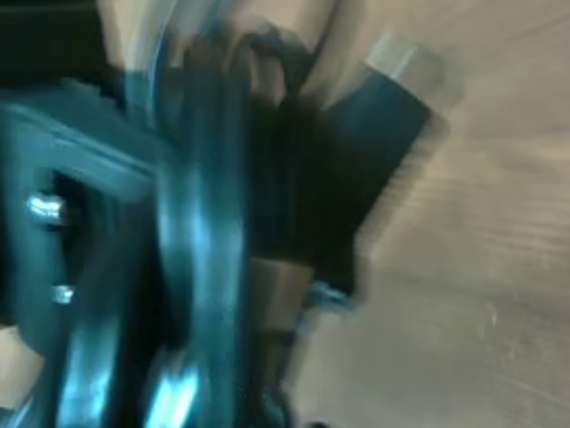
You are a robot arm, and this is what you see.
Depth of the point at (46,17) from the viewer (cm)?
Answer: 15.7 centimetres.
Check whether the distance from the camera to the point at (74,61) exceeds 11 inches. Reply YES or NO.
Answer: NO.
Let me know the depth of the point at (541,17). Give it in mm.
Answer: 354 millimetres.
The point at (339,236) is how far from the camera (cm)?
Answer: 12.1 centimetres.
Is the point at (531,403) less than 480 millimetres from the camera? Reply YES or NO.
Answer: YES.
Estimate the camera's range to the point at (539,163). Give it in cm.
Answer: 32.8 centimetres.
